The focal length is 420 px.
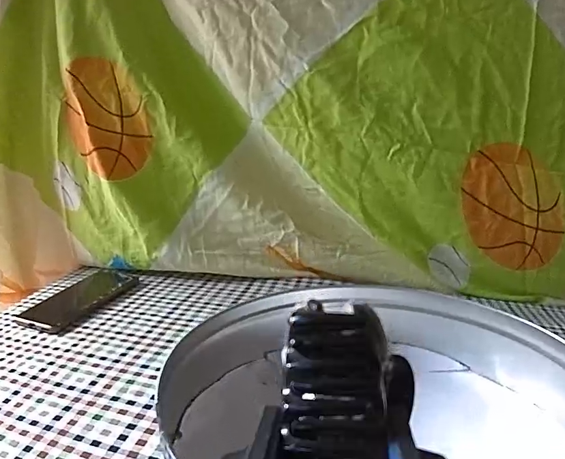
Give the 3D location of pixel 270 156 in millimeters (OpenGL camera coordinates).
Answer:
(-15, 88, -499)

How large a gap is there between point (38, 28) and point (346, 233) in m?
0.526

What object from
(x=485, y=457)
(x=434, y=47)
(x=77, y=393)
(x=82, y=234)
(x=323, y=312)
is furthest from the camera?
(x=82, y=234)

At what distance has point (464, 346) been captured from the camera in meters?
0.304

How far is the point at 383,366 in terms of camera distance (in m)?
0.102

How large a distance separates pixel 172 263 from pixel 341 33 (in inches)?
13.45

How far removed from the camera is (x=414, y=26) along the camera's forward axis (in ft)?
1.394

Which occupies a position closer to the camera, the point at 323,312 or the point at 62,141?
the point at 323,312

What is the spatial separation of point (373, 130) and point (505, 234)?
20.5cm

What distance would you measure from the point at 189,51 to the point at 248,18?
0.082 m

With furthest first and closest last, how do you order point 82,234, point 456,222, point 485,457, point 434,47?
point 82,234 → point 456,222 → point 434,47 → point 485,457

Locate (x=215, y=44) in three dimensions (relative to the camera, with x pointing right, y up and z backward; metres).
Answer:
(-0.083, 0.224, -0.463)

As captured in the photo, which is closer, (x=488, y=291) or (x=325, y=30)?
(x=325, y=30)

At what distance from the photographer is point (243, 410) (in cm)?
25.0

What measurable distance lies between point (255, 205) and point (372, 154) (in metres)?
0.153

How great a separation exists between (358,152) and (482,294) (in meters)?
0.249

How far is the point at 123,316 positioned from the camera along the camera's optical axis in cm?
40.7

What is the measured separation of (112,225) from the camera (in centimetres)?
51.4

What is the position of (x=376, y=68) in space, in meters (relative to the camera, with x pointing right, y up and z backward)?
(0.100, 0.186, -0.442)

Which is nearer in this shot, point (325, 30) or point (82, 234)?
point (325, 30)

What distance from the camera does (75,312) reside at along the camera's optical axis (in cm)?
39.6

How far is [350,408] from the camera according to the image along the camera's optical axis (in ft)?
0.314

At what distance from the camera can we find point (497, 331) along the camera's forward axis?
283 mm
